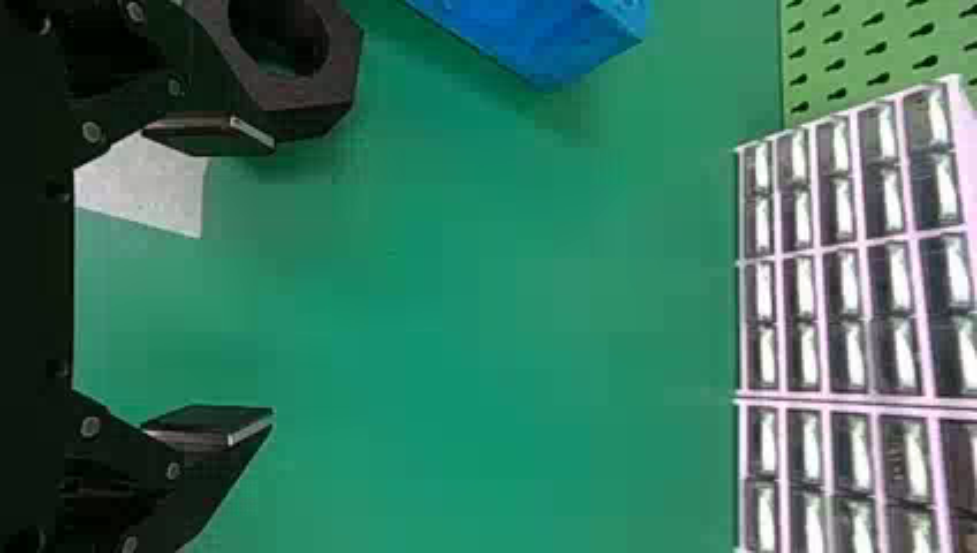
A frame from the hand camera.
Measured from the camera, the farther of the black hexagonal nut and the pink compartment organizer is the pink compartment organizer.
